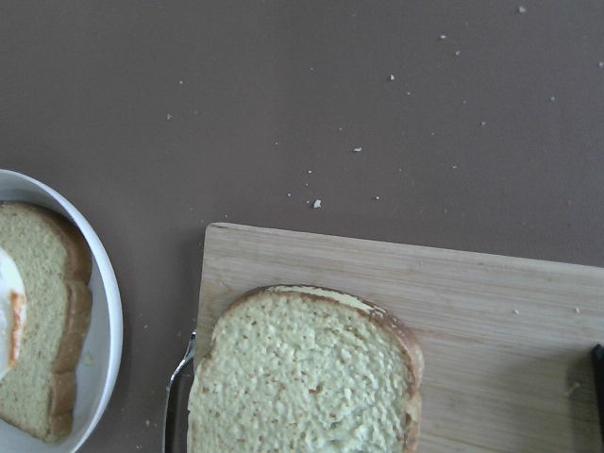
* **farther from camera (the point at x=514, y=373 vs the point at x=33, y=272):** The point at x=33, y=272
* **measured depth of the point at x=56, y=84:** 30 cm
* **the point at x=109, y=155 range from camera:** 29 cm
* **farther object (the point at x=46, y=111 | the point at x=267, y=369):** The point at x=46, y=111
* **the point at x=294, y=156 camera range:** 25 cm
